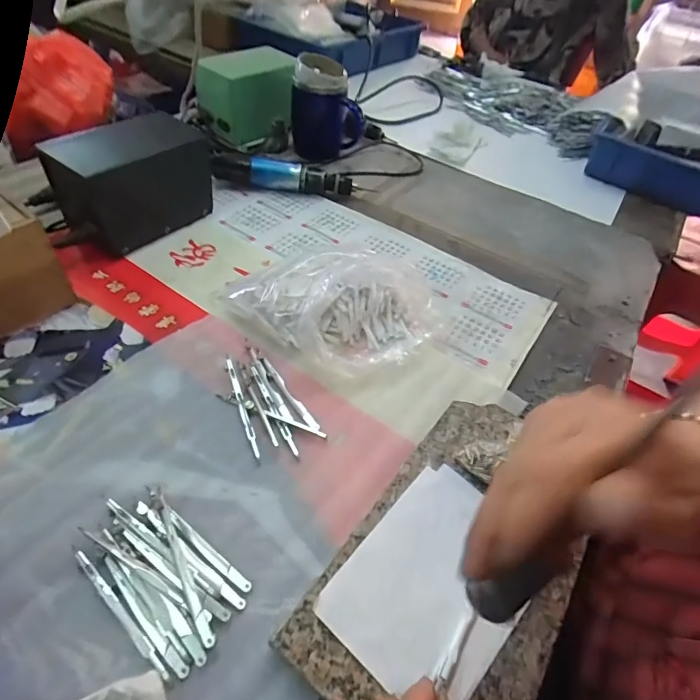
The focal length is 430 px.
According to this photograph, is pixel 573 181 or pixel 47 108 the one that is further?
pixel 573 181

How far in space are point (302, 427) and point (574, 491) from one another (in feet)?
0.810

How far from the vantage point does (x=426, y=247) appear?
0.573 meters

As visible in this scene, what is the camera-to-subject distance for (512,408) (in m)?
0.411

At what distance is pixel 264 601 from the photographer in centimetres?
28.4

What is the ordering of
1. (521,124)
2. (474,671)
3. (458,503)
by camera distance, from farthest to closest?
1. (521,124)
2. (458,503)
3. (474,671)

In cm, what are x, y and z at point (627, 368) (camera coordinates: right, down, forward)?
(29.0, 1.9, 45.1)

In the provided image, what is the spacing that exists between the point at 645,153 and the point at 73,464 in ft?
2.945

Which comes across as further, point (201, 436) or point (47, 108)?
point (47, 108)

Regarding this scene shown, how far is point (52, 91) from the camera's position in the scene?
0.615 m

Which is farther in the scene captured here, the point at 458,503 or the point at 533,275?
the point at 533,275

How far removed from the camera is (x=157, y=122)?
1.720 feet

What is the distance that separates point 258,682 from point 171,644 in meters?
0.057

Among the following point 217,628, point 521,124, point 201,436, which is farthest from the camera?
point 521,124

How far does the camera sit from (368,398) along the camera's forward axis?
39.3 cm

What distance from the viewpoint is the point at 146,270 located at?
1.639 ft

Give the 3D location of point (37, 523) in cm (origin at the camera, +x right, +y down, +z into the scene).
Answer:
(-21.7, 12.0, 29.9)

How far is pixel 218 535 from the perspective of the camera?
311 mm

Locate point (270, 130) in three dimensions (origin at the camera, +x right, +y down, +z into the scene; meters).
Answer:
(-0.132, -0.366, 0.720)

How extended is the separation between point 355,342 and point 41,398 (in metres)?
0.287

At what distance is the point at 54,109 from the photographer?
62.7 cm

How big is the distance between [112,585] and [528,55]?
1.669m

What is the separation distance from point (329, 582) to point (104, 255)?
446 mm
